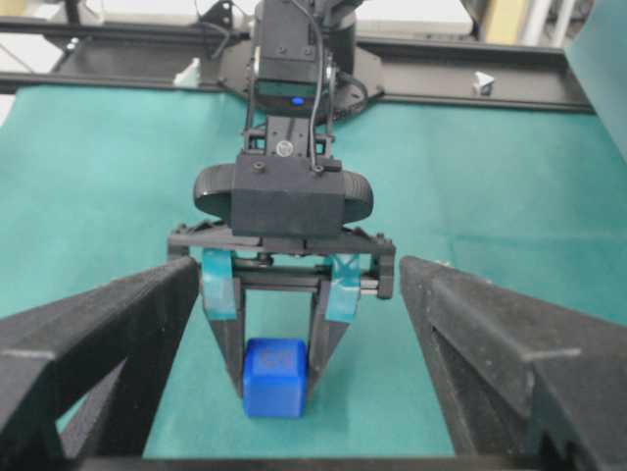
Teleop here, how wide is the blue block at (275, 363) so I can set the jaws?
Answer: 3.8 centimeters
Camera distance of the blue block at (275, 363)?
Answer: 39.4 centimeters
